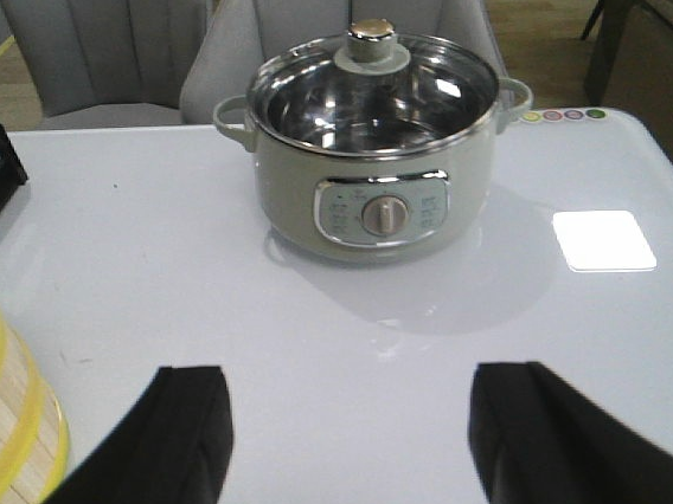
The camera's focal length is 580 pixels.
Prompt: What's the straight distance from the surface at 488,135 over to the surface at 457,367 in cm?
Response: 21.0 centimeters.

Prompt: In this picture, how far from the camera is the surface at 391,283 in cm?
Response: 57.1 centimeters.

Prompt: i need the depth for the surface at 506,117
Give it in cm.
Response: 56.5 centimeters.

